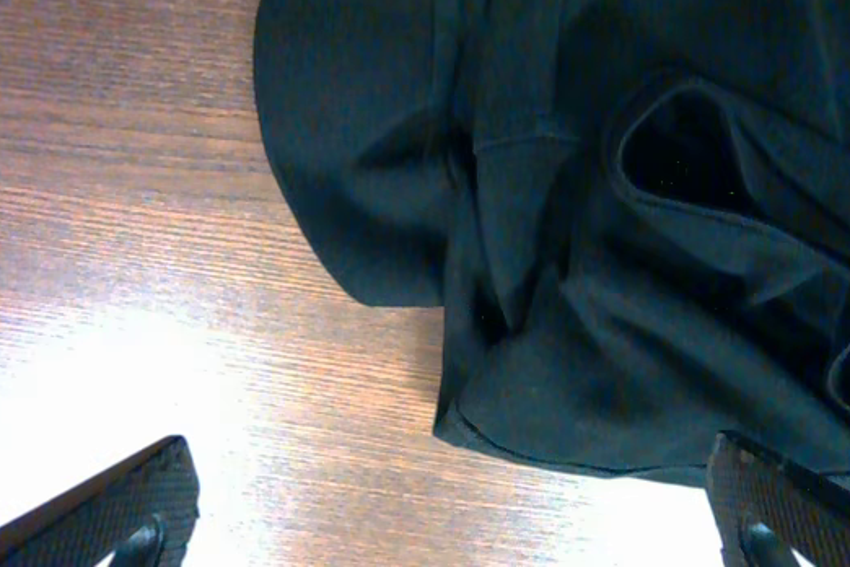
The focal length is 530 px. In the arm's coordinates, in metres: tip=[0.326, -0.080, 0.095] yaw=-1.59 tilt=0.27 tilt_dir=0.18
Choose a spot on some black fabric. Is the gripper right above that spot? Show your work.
Black fabric: pixel (644, 167)
Spot straight below the gripper: (466, 330)
Offset right in the picture ≈ 0.050 m
Offset up in the picture ≈ 0.054 m
Picture right, in the arm's axes = (cos(yaw), sin(yaw)) = (cos(-1.59), sin(-1.59)) = (-0.019, -1.000)
Picture up, in the arm's axes = (-sin(yaw), cos(yaw)) = (1.000, -0.019)
Move = offset right * picture right + offset up * picture up = 0.050 * (-0.019, -1.000) + 0.054 * (1.000, -0.019) = (0.053, -0.051) m
New position = tip + move = (0.326, -0.080) + (0.053, -0.051) = (0.379, -0.131) m
Distance to move = sqrt(0.053^2 + (-0.051)^2) = 0.074 m
Lined up (within 0.02 m)? 0.074 >= 0.02, so no
